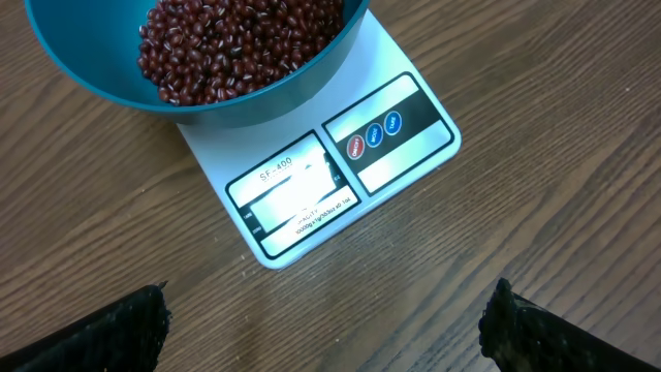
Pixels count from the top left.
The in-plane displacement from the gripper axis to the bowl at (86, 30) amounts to 5.1 inches left and 2.7 inches up.
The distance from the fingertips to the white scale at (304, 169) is 5.0 inches.
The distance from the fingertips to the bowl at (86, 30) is 7.5 inches.
